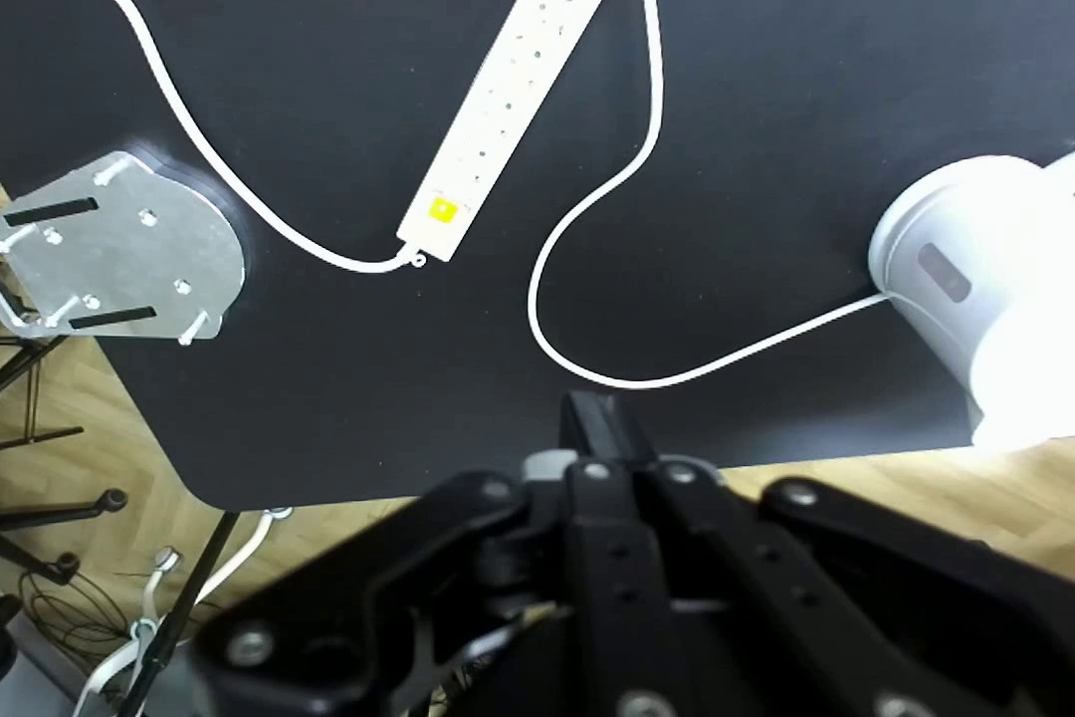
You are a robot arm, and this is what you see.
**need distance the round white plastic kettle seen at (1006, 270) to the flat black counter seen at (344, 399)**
22.6 in.

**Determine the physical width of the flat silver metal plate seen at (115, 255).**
6.6 in.

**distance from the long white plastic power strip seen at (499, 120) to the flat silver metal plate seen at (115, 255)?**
15.2 in.

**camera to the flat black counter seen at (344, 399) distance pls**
30.5 in.

